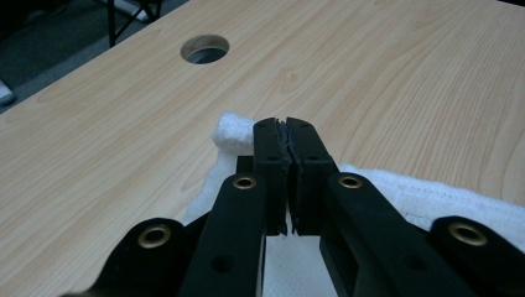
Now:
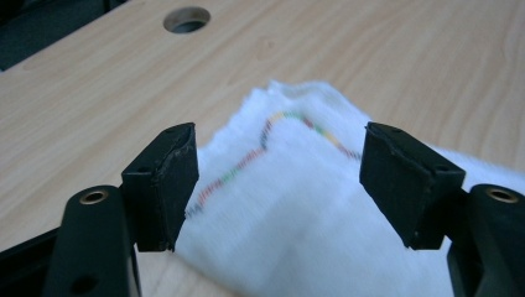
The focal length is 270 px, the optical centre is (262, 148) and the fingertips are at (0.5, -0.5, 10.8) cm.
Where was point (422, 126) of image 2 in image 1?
[461, 170]
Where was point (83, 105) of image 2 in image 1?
[101, 143]
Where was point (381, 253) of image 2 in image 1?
out of view
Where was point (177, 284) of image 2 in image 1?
out of view
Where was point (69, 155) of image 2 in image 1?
[88, 199]
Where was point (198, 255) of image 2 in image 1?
out of view
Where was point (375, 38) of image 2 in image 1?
[402, 70]
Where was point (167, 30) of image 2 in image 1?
[185, 59]
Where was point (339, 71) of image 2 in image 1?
[368, 106]
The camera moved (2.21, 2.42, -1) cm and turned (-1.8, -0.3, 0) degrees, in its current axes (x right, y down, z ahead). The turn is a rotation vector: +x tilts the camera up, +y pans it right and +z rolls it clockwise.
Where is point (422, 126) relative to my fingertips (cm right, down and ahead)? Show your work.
In image 1: (461, 170)
Lens distortion: small
Corrected for the turn = (461, 170) rotated by (1.8, 0.3, 0) degrees = (463, 162)
Parallax in x = 463 - 422 = 41 px
Pixels from centre = 463 - 262 = 201 px
Depth = (focal length * move right - pixels from centre * move ahead) / parallax = (270 * 2.21 - 201 * (-1)) / 41 = (596.7 - (-201)) / 41 = 797.7 / 41 = 19.5 cm
Right of the camera = (x - centre x) * depth / focal length = (422 - 262) * 19.5 / 270 = 11.6 cm
Down from the camera = (y - centre y) * depth / focal length = (126 - 148) * 19.5 / 270 = -1.6 cm
From the fingertips = (right, down, depth) - fingertips = (11.6, -1.6, 19.5) - (0.5, -0.5, 10.8) = (11.1, -1.1, 8.7) cm
Would closing now pinch that exact spot? no
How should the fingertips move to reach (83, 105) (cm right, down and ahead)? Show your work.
In image 1: (101, 143)
Lens distortion: small
Corrected for the turn = (101, 143) rotated by (1.8, 0.3, 0) degrees = (103, 135)
Parallax in y = 135 - 105 = 30 px
Pixels from centre = 135 - 148 = -13 px
Depth = (focal length * move down - pixels from centre * move ahead) / parallax = (270 * 2.42 - (-13) * (-1)) / 30 = (653.4 - 13) / 30 = 640.4 / 30 = 21.3 cm
Right of the camera: about -14.3 cm
Down from the camera: about -3.4 cm
From the fingertips = (right, down, depth) - fingertips = (-14.3, -3.4, 21.3) - (0.5, -0.5, 10.8) = (-14.8, -2.9, 10.5) cm
Would closing now pinch that exact spot? no
